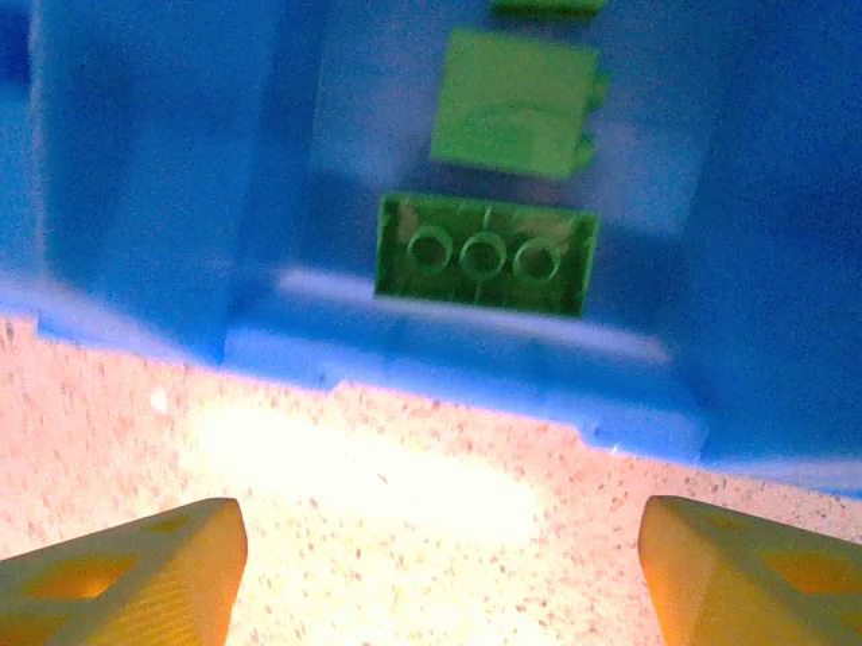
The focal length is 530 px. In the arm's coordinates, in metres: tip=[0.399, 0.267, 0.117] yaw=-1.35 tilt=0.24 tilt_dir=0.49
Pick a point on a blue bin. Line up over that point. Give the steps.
Blue bin: at (220, 144)
Where the gripper would land: (451, 418)
Gap right in the image ≈ -0.052 m
Gap up in the image ≈ 0.069 m
Image right, in the arm's axes = (cos(yaw), sin(yaw)) = (cos(-1.35), sin(-1.35)) = (0.219, -0.976)
Image up, in the arm's axes = (-sin(yaw), cos(yaw)) = (0.976, 0.219)
Move = gap right × image right + gap up × image up = -0.052 × (0.219, -0.976) + 0.069 × (0.976, 0.219) = (0.056, 0.066) m
Target = tip + move = (0.399, 0.267) + (0.056, 0.066) = (0.455, 0.333) m
Distance to move = √(0.056² + 0.066²) = 0.087 m
Lined up already (within 0.02 m)? 0.087 ≥ 0.02, so no
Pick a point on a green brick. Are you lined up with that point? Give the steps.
Green brick: at (450, 249)
Where the gripper would land: (451, 418)
Gap right in the image ≈ -0.002 m
Gap up in the image ≈ 0.041 m
Image right, in the arm's axes = (cos(yaw), sin(yaw)) = (cos(-1.35), sin(-1.35)) = (0.219, -0.976)
Image up, in the arm's axes = (-sin(yaw), cos(yaw)) = (0.976, 0.219)
Move = gap right × image right + gap up × image up = -0.002 × (0.219, -0.976) + 0.041 × (0.976, 0.219) = (0.040, 0.011) m
Target = tip + move = (0.399, 0.267) + (0.040, 0.011) = (0.439, 0.278) m
Distance to move = √(0.040² + 0.011²) = 0.041 m
Lined up (within 0.02 m)? 0.041 ≥ 0.02, so no
